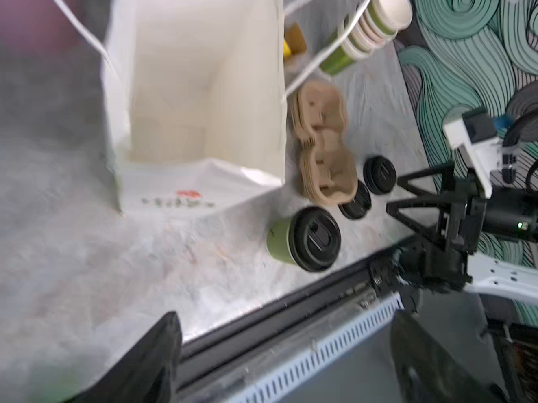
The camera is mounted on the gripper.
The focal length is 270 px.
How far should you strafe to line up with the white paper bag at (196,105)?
left: 14.6 cm
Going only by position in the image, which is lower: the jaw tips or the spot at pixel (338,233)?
the jaw tips
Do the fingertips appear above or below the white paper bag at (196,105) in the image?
below
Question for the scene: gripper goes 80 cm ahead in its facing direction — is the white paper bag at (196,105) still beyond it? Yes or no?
no
